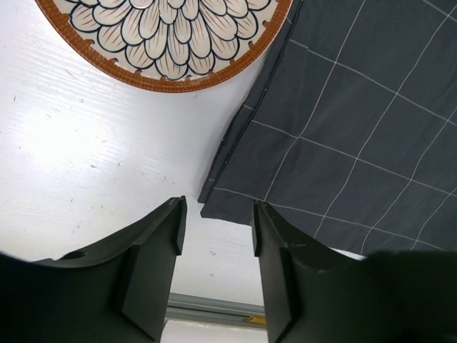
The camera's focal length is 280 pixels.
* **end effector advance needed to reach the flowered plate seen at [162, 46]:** 16 cm
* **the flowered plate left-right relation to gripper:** Left
